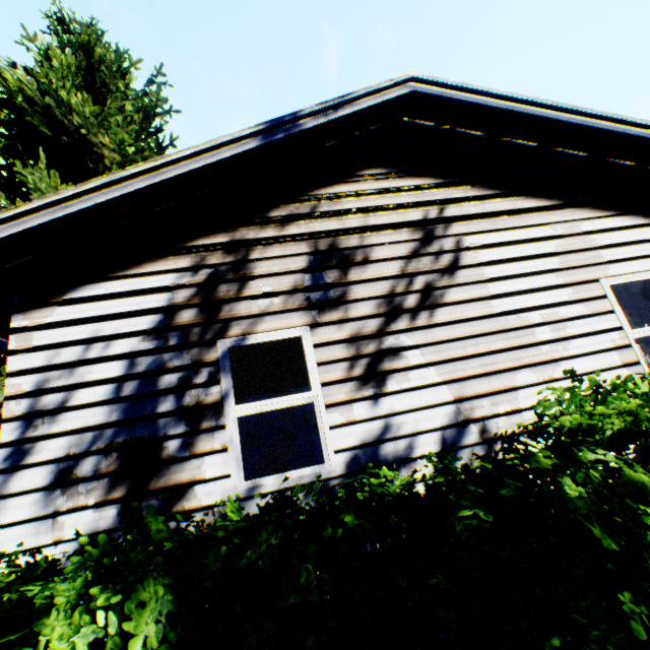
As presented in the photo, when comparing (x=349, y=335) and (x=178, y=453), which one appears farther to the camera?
(x=349, y=335)

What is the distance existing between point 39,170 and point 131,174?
8.39 metres

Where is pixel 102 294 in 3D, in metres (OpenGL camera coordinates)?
(-2.51, 0.35, -3.66)

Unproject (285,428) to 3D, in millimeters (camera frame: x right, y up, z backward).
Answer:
(-1548, -4081, -12867)

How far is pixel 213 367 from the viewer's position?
11.6 feet

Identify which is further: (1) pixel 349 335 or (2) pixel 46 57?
(2) pixel 46 57

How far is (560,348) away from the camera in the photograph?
158 inches

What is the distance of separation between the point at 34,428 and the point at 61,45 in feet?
56.3

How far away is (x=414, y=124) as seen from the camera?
16.4 feet

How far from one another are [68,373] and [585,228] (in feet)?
22.3

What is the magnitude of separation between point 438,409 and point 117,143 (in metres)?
12.7

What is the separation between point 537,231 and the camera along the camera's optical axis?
4562 millimetres

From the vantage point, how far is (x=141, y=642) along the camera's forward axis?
1.29 meters

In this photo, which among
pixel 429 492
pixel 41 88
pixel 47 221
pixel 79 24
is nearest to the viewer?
pixel 429 492

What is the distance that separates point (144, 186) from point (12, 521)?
3449 mm

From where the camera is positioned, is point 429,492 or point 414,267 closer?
point 429,492

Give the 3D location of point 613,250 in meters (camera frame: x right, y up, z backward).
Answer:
(4.08, 1.05, -4.59)

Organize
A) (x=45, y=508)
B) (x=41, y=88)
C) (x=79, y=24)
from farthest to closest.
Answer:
(x=79, y=24), (x=41, y=88), (x=45, y=508)

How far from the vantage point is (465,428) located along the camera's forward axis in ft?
11.8

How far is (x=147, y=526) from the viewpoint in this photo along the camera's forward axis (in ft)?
5.58

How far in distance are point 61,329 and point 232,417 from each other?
2.08m

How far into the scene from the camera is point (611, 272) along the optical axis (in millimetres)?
4457

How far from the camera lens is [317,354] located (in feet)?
12.1
